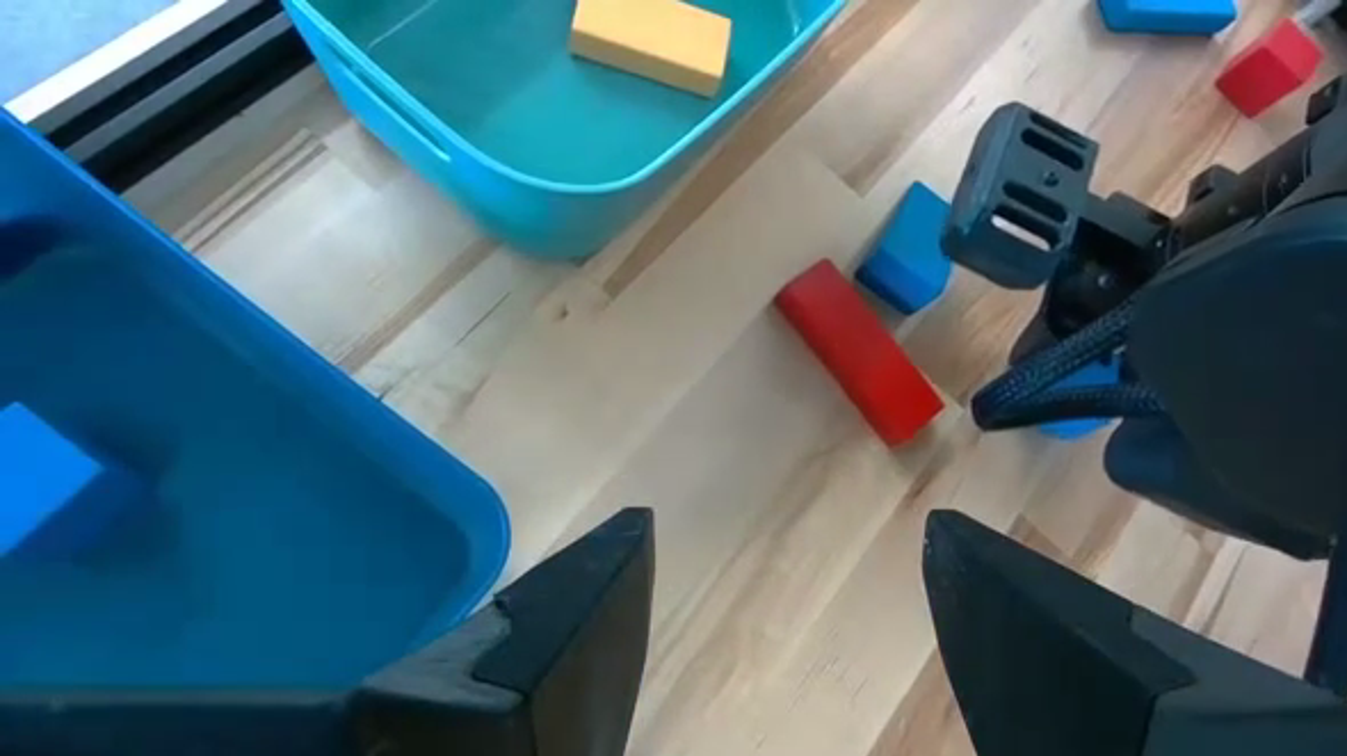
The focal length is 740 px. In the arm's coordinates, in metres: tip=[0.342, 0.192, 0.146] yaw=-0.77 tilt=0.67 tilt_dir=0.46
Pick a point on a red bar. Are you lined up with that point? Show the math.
Red bar: pixel (829, 316)
Where the gripper would land, going straight down: (653, 596)
Error right in the picture ≈ 0.063 m
Error up in the picture ≈ 0.104 m
Picture right, in the arm's axes = (cos(yaw), sin(yaw)) = (cos(-0.77), sin(-0.77)) = (0.718, -0.696)
Picture up, in the arm's axes = (-sin(yaw), cos(yaw)) = (0.696, 0.718)
Move = error right × picture right + error up × picture up = 0.063 × (0.718, -0.696) + 0.104 × (0.696, 0.718) = (0.118, 0.031) m
New position = tip + move = (0.342, 0.192) + (0.118, 0.031) = (0.460, 0.223) m
Distance to move = √(0.118² + 0.031²) = 0.122 m
Lined up (within 0.02 m)? 0.122 ≥ 0.02, so no
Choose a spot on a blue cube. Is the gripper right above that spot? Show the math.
Blue cube: pixel (905, 266)
Where the gripper would land, going straight down: (653, 596)
Error right in the picture ≈ 0.092 m
Error up in the picture ≈ 0.125 m
Picture right, in the arm's axes = (cos(yaw), sin(yaw)) = (cos(-0.77), sin(-0.77)) = (0.718, -0.696)
Picture up, in the arm's axes = (-sin(yaw), cos(yaw)) = (0.696, 0.718)
Move = error right × picture right + error up × picture up = 0.092 × (0.718, -0.696) + 0.125 × (0.696, 0.718) = (0.153, 0.026) m
New position = tip + move = (0.342, 0.192) + (0.153, 0.026) = (0.495, 0.218) m
Distance to move = √(0.153² + 0.026²) = 0.155 m
Lined up (within 0.02 m)? 0.155 ≥ 0.02, so no
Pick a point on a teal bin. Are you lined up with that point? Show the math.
Teal bin: pixel (555, 138)
Where the gripper would land, going straight down: (653, 596)
Error right in the picture ≈ -0.044 m
Error up in the picture ≈ 0.172 m
Picture right, in the arm's axes = (cos(yaw), sin(yaw)) = (cos(-0.77), sin(-0.77)) = (0.718, -0.696)
Picture up, in the arm's axes = (-sin(yaw), cos(yaw)) = (0.696, 0.718)
Move = error right × picture right + error up × picture up = -0.044 × (0.718, -0.696) + 0.172 × (0.696, 0.718) = (0.088, 0.154) m
New position = tip + move = (0.342, 0.192) + (0.088, 0.154) = (0.430, 0.346) m
Distance to move = √(0.088² + 0.154²) = 0.177 m
Lined up (within 0.02 m)? 0.177 ≥ 0.02, so no
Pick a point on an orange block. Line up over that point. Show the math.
Orange block: pixel (656, 37)
Where the gripper would land, going straight down: (653, 596)
Error right in the picture ≈ -0.009 m
Error up in the picture ≈ 0.212 m
Picture right, in the arm's axes = (cos(yaw), sin(yaw)) = (cos(-0.77), sin(-0.77)) = (0.718, -0.696)
Picture up, in the arm's axes = (-sin(yaw), cos(yaw)) = (0.696, 0.718)
Move = error right × picture right + error up × picture up = -0.009 × (0.718, -0.696) + 0.212 × (0.696, 0.718) = (0.141, 0.158) m
New position = tip + move = (0.342, 0.192) + (0.141, 0.158) = (0.483, 0.350) m
Distance to move = √(0.141² + 0.158²) = 0.212 m
Lined up already (within 0.02 m)? 0.212 ≥ 0.02, so no
